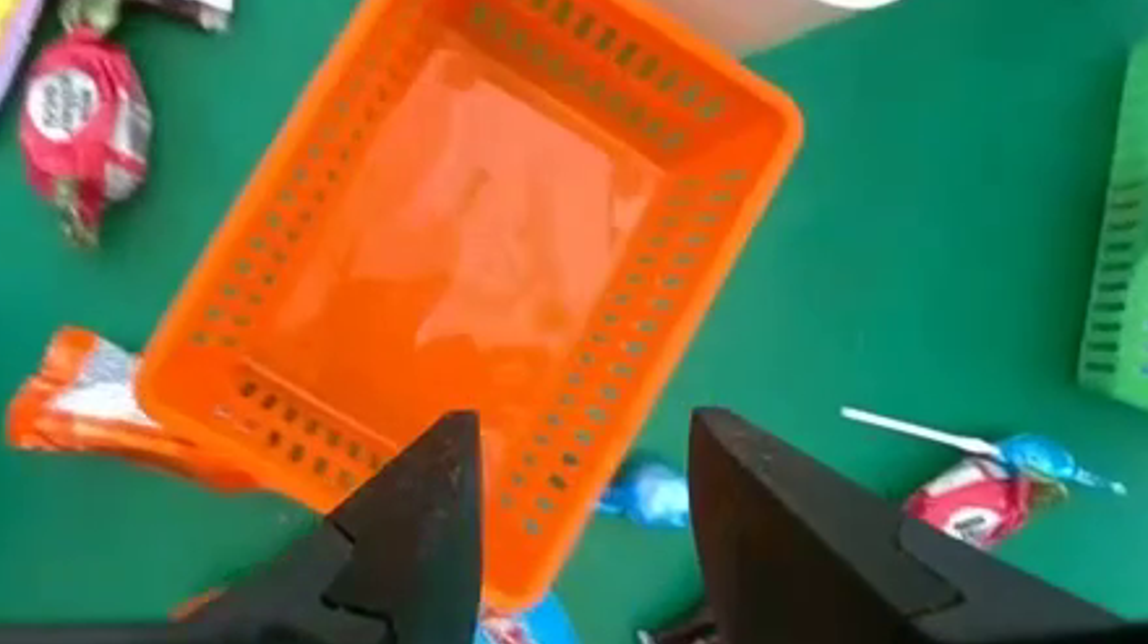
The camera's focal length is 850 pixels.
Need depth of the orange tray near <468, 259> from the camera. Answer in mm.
I'd estimate 266mm.
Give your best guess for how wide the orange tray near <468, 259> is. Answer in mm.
113mm, roughly.
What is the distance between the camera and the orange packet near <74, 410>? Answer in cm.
Roughly 22.9cm.
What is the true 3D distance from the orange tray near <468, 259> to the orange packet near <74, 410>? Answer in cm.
12.0cm or so.
